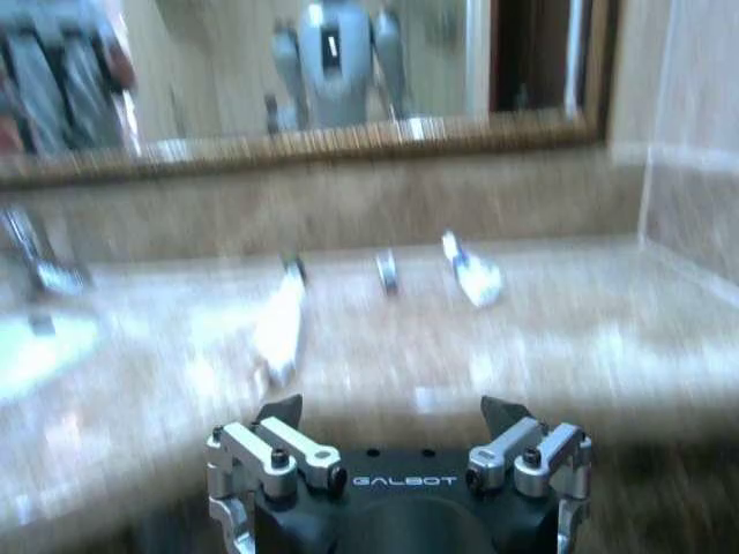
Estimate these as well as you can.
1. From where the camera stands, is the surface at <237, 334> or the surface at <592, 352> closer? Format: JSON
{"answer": "surface at <592, 352>"}
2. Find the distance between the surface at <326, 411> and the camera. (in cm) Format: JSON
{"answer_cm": 38.0}
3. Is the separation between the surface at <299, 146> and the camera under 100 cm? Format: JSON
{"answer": true}
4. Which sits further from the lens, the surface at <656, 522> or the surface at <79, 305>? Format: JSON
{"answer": "surface at <79, 305>"}
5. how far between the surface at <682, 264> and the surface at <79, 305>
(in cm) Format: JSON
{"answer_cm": 99.6}
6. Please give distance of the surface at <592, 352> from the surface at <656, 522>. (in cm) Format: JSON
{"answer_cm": 15.7}
